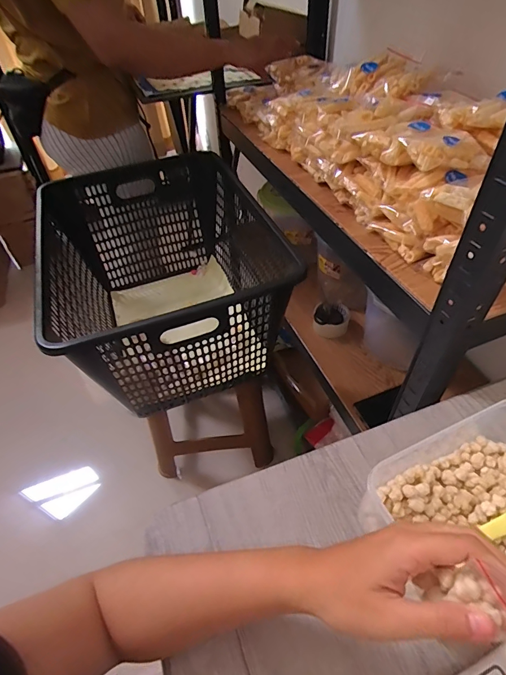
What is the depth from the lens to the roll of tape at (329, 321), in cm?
91.5
